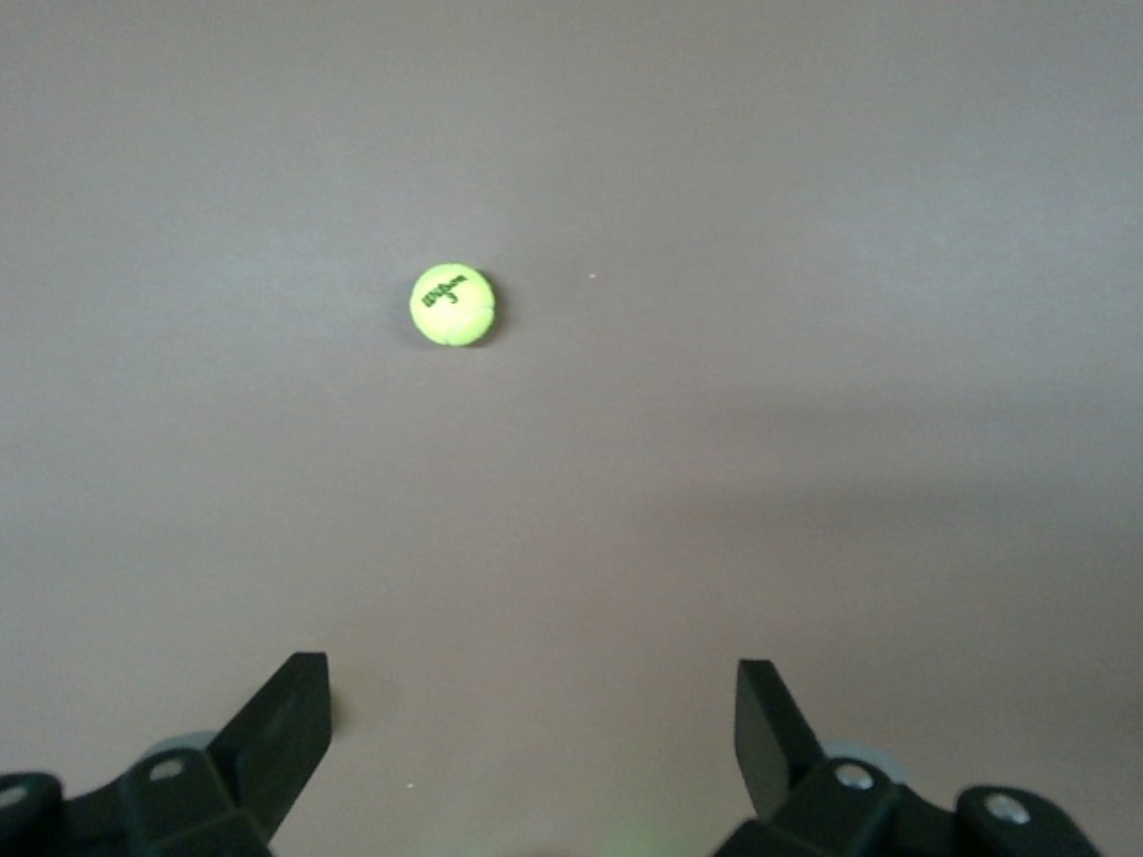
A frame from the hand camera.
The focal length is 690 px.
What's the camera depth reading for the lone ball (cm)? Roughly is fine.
approximately 56 centimetres
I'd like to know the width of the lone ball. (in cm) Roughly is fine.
approximately 7 centimetres
